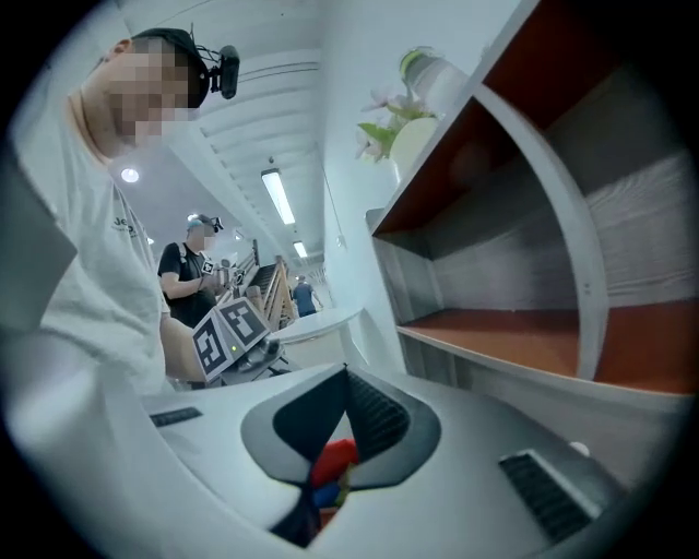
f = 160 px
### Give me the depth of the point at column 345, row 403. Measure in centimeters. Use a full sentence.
In camera coordinates, the point at column 345, row 403 has a depth of 9.8 centimetres.

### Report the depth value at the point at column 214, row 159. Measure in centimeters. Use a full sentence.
The estimated depth of the point at column 214, row 159 from the camera is 122.0 centimetres.

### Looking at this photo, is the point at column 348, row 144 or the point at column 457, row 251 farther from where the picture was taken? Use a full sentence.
Comparing the point at column 457, row 251 and the point at column 348, row 144, the more distant object is the point at column 348, row 144.

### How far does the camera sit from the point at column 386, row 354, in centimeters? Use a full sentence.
From where the picture was taken, the point at column 386, row 354 is about 94.5 centimetres away.

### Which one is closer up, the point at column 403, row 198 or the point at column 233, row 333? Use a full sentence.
Comparing how far the point at column 403, row 198 and the point at column 233, row 333 are from the camera, the nearer is the point at column 233, row 333.

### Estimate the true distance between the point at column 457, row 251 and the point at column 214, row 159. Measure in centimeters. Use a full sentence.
From the point at column 457, row 251 to the point at column 214, row 159 it is 223.6 centimetres.

